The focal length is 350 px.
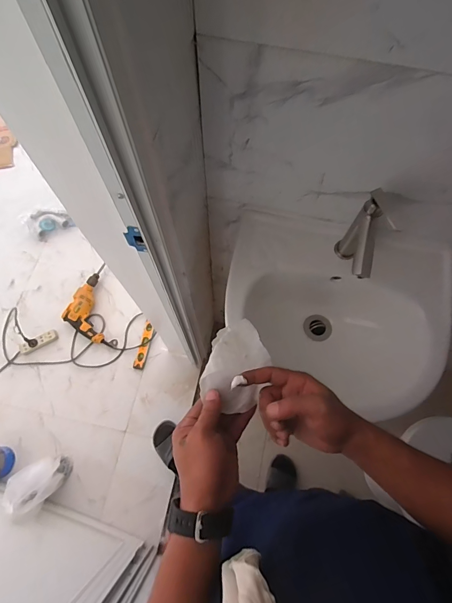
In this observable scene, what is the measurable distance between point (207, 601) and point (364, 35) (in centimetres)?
58.5

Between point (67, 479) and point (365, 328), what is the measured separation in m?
1.235

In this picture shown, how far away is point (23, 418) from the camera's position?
1411mm

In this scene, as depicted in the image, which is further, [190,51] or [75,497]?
[75,497]

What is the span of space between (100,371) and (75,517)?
520 millimetres

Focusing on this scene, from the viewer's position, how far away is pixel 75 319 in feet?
4.869

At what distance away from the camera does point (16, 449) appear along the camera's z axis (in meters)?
1.362

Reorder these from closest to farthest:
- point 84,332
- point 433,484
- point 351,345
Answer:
1. point 433,484
2. point 351,345
3. point 84,332

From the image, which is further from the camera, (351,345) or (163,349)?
(163,349)

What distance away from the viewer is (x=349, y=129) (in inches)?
18.78

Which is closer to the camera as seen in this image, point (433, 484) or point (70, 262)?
point (433, 484)

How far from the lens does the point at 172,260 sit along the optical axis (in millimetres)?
542

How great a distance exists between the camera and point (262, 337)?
799mm

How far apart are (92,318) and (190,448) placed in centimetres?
128.0

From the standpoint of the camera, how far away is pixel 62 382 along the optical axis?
4.767ft

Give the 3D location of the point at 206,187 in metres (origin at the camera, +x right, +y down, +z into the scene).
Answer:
(-0.038, -0.218, 0.669)

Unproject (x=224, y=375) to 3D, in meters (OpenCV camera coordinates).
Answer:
(-0.002, 0.094, 0.442)

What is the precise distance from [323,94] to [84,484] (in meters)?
1.448

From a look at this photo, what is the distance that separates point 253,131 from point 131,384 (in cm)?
118.1

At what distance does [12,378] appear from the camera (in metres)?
1.475

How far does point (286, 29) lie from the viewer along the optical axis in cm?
39.2

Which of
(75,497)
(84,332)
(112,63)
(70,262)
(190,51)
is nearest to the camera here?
(112,63)

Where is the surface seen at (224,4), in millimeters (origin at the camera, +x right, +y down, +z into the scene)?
(-2, -324, 379)
